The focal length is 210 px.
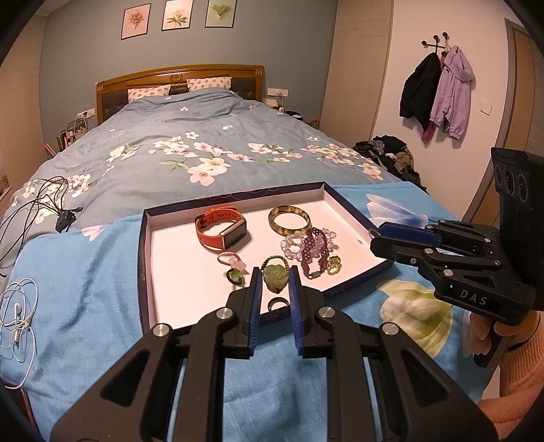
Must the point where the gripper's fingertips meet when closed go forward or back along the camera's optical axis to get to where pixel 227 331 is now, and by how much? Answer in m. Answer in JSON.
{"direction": "back", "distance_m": 0.057}

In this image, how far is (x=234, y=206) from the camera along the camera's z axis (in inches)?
12.07

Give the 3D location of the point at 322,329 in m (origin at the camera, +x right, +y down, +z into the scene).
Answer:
(0.019, 0.044, 0.073)

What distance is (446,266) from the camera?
103 millimetres

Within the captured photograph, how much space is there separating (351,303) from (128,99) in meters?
2.249

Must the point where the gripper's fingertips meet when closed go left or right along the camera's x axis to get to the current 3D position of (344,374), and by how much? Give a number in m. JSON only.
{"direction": "right", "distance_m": 0.021}

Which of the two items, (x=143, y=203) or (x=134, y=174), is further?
(x=134, y=174)

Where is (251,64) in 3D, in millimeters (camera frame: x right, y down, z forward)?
(-242, -1671, 1790)

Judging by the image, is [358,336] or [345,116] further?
[345,116]

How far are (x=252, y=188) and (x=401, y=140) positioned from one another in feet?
5.439

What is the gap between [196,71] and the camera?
157.6 centimetres

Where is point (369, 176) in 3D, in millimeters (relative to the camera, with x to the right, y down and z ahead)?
(352, -159, 711)

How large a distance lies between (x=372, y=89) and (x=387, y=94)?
0.652 feet

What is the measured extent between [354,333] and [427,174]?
1.800 metres

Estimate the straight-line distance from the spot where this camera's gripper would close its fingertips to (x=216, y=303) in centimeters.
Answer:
9.8

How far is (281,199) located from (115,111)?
2.171 m

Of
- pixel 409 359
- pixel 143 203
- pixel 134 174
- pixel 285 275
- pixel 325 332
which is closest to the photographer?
pixel 409 359

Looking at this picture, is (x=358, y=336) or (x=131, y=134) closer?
(x=358, y=336)

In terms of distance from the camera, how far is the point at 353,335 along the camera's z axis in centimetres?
6.4

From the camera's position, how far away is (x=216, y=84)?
161.0cm

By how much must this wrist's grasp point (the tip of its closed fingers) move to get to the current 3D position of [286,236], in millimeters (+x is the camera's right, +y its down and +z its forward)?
(17, -12, 143)

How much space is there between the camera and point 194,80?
5.133 feet

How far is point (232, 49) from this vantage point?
1612 mm

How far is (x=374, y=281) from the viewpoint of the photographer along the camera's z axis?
23.4cm

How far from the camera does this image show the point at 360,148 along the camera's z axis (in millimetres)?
1669

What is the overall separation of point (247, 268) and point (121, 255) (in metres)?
0.166

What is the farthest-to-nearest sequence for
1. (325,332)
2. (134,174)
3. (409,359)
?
1. (134,174)
2. (325,332)
3. (409,359)
